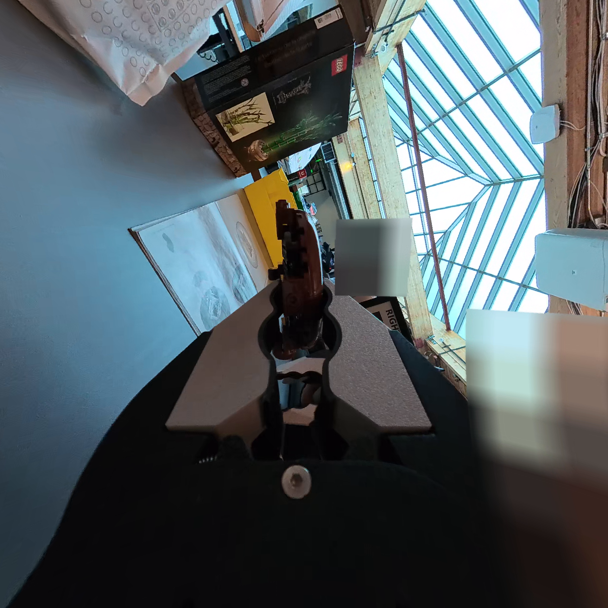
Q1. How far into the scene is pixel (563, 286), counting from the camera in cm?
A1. around 204.3 centimetres

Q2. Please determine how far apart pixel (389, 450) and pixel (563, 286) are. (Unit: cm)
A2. around 286.5 centimetres

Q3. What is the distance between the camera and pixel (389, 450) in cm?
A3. around 6.1 centimetres

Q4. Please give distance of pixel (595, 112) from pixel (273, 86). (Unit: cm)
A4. around 285.8 centimetres

